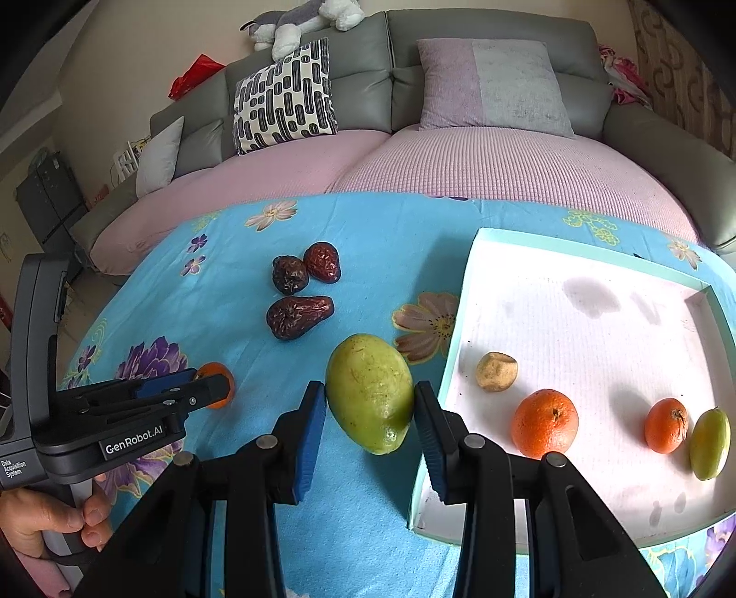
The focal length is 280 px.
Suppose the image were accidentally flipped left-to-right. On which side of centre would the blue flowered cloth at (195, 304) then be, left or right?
Right.
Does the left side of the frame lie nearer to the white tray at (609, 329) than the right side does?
No.
